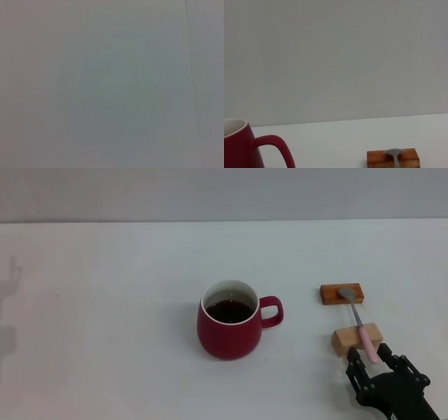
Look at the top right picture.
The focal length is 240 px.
Question: For the cup at (235, 152) and the spoon at (396, 162), which is farther from the camera?
Answer: the spoon

Question: Tell me the distance from the camera to pixel (427, 72). No need to be exact.
Answer: about 46 cm

Question: I'm wondering how far the spoon at (396, 162) is from pixel (357, 19). No need to be exact.
Answer: about 27 cm

Question: Along the viewing direction, how far away is pixel (260, 7)? No need to be exact.
Answer: about 47 cm

